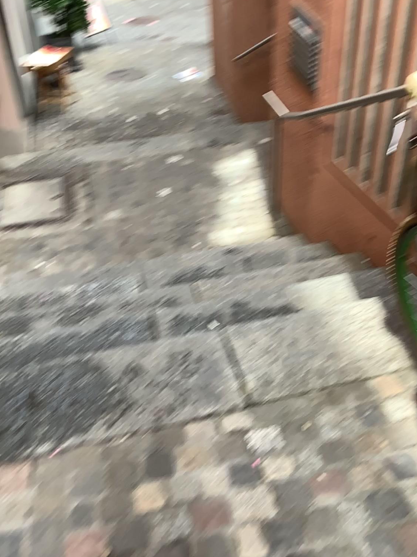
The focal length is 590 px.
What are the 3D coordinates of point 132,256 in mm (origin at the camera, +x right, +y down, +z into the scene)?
(-502, -148, 3905)

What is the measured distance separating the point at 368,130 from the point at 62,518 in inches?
82.1

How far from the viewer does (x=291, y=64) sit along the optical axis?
3255 mm

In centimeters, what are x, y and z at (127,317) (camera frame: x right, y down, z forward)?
(-36, 17, 261)

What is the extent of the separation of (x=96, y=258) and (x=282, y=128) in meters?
1.47

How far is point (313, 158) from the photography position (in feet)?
11.3

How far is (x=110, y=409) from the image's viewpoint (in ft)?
6.44

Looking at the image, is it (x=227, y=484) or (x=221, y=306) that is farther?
(x=221, y=306)

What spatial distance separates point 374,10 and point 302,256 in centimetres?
134

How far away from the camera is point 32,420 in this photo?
6.35ft

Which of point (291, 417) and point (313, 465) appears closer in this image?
point (313, 465)

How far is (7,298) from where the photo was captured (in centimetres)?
322

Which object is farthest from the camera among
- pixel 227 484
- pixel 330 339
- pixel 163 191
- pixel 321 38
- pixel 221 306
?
pixel 163 191

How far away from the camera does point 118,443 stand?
1847 millimetres

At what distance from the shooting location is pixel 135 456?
5.91 feet

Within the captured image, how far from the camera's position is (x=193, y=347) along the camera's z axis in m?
2.17

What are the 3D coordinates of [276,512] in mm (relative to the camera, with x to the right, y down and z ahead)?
(182, 617, 1606)

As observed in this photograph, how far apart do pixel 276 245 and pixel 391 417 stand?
195 cm

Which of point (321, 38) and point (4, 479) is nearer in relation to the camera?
point (4, 479)

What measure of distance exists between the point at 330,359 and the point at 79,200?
10.1 ft

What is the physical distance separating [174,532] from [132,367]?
656 mm

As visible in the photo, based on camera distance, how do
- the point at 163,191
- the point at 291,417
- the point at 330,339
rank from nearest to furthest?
the point at 291,417 → the point at 330,339 → the point at 163,191

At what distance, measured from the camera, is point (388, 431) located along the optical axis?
1.81 m
